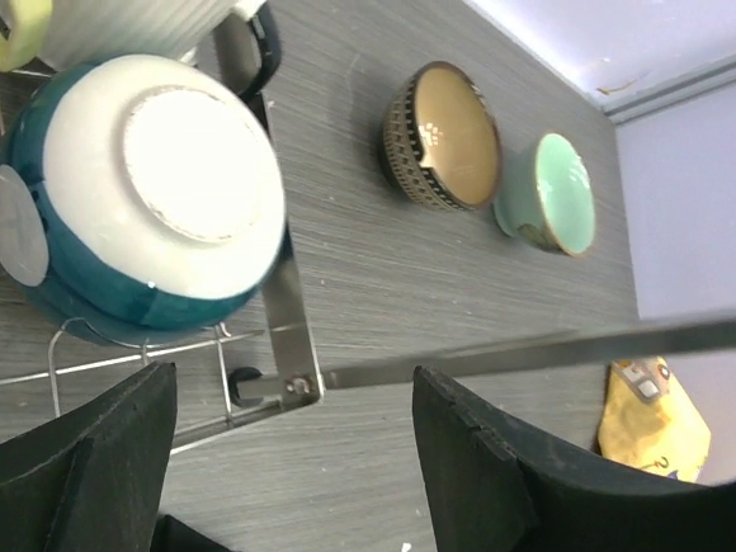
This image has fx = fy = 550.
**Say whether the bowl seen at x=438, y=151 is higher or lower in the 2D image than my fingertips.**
higher

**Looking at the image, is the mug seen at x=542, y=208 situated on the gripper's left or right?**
right

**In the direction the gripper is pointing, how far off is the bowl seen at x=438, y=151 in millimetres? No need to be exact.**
252

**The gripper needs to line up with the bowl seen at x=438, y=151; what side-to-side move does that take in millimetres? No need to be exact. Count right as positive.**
+99

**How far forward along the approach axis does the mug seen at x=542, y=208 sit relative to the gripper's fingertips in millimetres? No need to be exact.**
285

